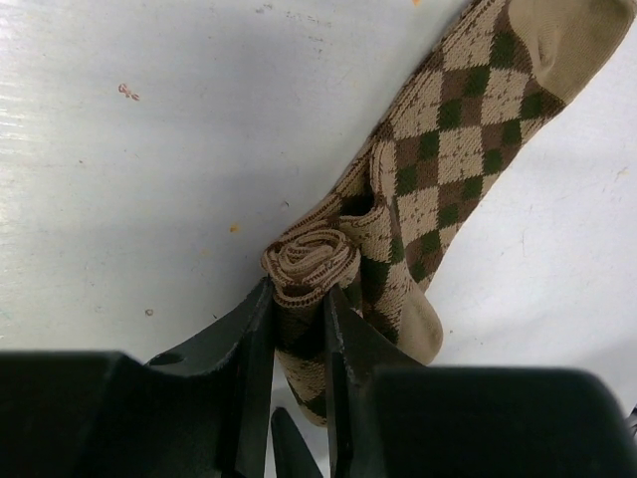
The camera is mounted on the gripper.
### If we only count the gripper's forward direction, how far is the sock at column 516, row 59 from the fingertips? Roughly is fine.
8 centimetres.

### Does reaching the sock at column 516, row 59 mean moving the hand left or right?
Right.

